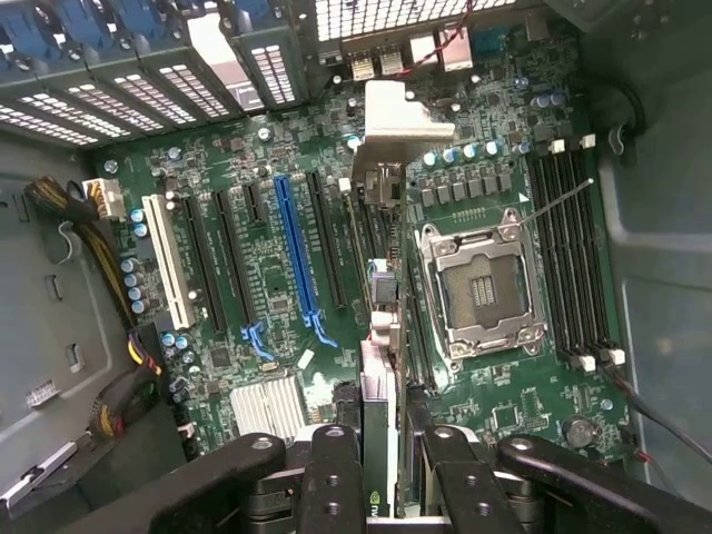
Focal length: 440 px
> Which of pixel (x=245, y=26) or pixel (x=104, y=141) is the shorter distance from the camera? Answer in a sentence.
Depth-wise, of pixel (x=245, y=26) and pixel (x=104, y=141), the nearer is pixel (x=245, y=26).
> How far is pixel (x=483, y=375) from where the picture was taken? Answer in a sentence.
The depth at pixel (x=483, y=375) is 30.2 cm.
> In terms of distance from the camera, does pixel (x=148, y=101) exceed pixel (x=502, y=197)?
no
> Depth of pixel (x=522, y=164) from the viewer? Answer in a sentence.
The z-distance from the camera to pixel (x=522, y=164) is 28.9 cm.
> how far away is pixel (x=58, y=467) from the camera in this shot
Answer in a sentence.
The distance from the camera to pixel (x=58, y=467) comes out to 19.9 cm.
